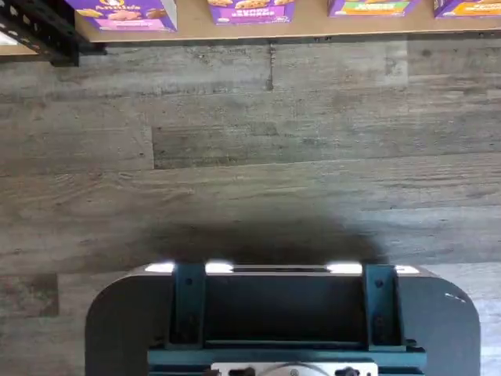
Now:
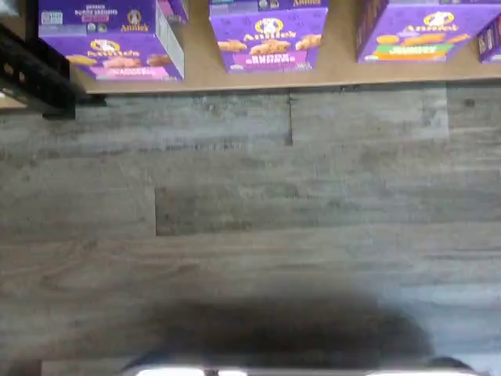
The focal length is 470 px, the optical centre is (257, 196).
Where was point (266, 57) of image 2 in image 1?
[249, 11]
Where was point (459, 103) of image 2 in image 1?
[417, 53]
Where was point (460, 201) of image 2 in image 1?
[414, 139]
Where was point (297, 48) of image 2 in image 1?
[276, 3]
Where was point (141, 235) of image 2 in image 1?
[141, 168]
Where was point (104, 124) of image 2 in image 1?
[105, 70]
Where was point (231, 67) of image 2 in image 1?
[218, 20]
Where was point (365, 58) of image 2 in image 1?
[336, 13]
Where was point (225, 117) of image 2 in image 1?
[213, 65]
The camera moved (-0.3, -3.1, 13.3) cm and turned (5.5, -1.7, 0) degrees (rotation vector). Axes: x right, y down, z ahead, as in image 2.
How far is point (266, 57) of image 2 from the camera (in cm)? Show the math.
Same point in image 1: (249, 11)
Lens distortion: small
Without the rotation = (249, 11) rotated by (-5.5, 1.7, 0) degrees = (263, 61)
Disparity in y = 61 - 57 = 4 px, too small to triangulate
Depth by eye: about 68.0 cm
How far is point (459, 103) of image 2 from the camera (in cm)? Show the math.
Same point in image 1: (417, 53)
Lens distortion: small
Without the rotation = (417, 53) rotated by (-5.5, 1.7, 0) degrees = (429, 100)
Disparity in x = 429 - 459 = -30 px
Pixels from centre = 429 - 257 = 172 px
Depth = (focal length * move right - pixels from centre * move ahead) / disparity = (470 * (-0.3) - 172 * 13.3) / (-30) = (-141 - 2287.6) / (-30) = -2428.6 / (-30) = 81.0 cm
